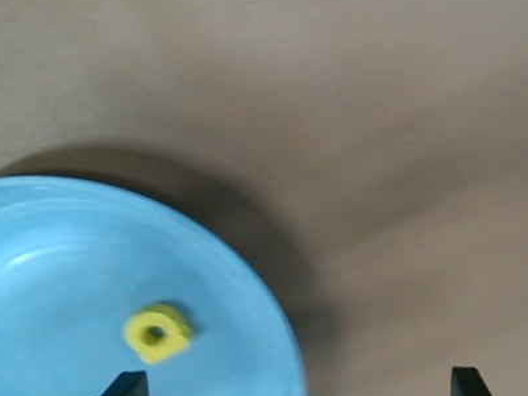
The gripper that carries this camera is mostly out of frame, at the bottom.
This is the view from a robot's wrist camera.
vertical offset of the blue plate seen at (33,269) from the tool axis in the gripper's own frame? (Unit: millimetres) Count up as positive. 21
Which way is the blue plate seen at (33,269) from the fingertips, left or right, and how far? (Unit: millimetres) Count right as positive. -122
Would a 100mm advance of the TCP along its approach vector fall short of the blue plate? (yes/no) no
